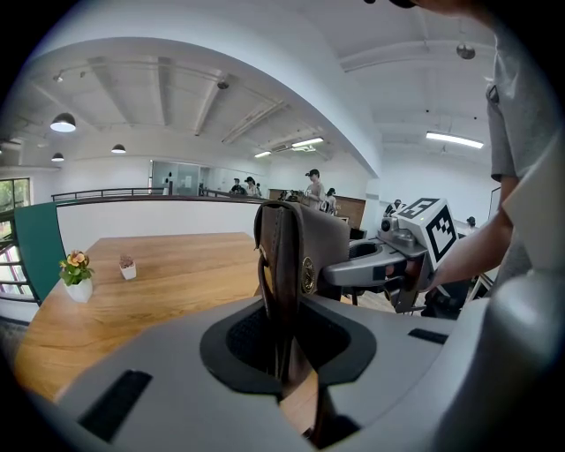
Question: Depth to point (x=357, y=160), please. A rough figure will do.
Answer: 2.56m.

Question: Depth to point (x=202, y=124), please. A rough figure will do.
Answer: 3.70m.

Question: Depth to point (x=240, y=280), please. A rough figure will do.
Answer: 0.47m.

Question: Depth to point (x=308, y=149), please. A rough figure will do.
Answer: 4.16m.

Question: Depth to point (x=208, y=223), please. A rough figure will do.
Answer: 0.88m.

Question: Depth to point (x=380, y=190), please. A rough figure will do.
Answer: 3.44m.

